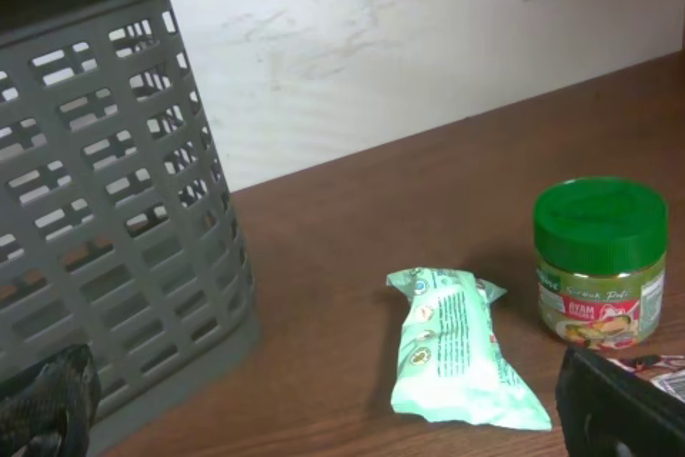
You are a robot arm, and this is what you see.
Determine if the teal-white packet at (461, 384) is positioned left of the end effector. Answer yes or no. No.
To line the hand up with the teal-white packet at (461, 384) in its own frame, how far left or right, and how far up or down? The alignment correction needed for the teal-white packet at (461, 384) in the gripper's frame is 2.7 in to the right and 4.6 in down.
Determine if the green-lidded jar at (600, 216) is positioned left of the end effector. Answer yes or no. No.
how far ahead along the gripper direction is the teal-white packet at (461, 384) Ignoring sideways offset, the teal-white packet at (461, 384) is ahead of the fingertips along the tool axis by 4.3 in.
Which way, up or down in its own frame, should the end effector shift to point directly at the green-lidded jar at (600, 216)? To aim directly at the green-lidded jar at (600, 216), the end effector must shift, in its own frame, down.
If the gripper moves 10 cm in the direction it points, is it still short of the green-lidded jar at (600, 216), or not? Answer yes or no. Yes.
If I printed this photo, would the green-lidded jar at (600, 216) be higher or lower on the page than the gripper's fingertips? In the photo, the green-lidded jar at (600, 216) appears higher than the gripper's fingertips.
